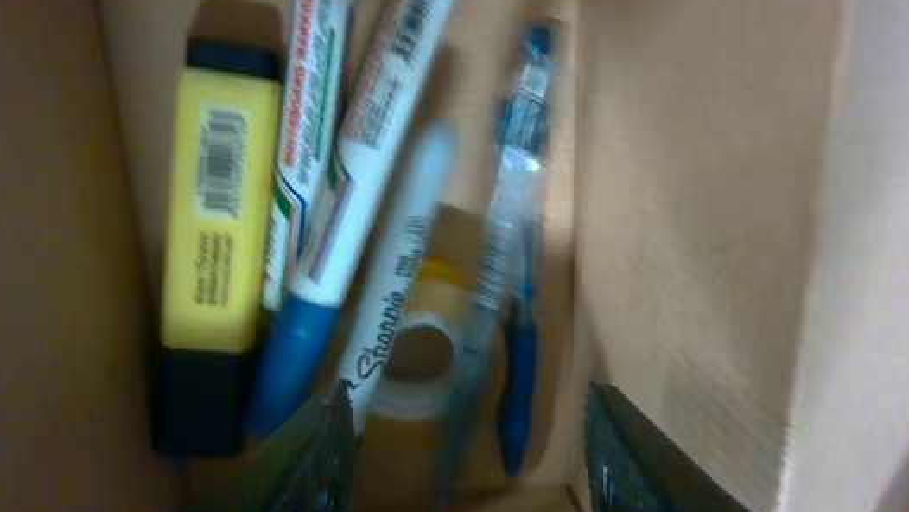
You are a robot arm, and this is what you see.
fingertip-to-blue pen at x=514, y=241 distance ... 0.084m
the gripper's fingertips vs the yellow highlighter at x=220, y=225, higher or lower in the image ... Lower
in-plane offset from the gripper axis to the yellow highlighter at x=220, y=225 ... 0.066m to the left; 0.005m up
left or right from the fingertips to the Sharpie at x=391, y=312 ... Left
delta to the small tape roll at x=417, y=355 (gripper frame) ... 0.017m to the left; 0.043m down; 0.067m forward
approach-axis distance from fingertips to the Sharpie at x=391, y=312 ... 0.055m
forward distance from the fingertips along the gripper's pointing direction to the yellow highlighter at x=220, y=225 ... 0.059m
